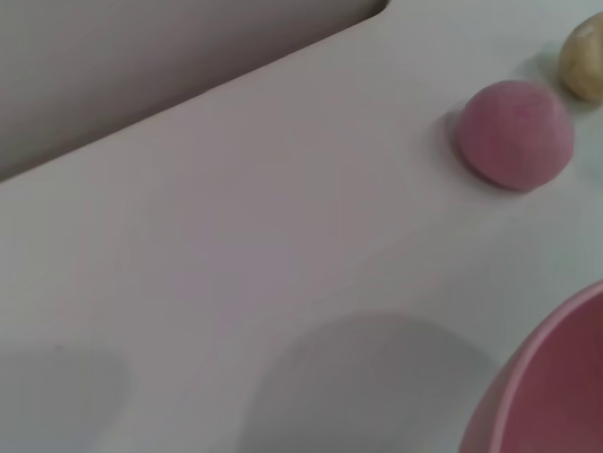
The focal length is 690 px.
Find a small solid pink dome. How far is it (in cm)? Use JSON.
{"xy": [516, 137], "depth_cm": 37.9}
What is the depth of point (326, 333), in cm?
32.1
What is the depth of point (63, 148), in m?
0.383
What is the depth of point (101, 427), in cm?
27.5
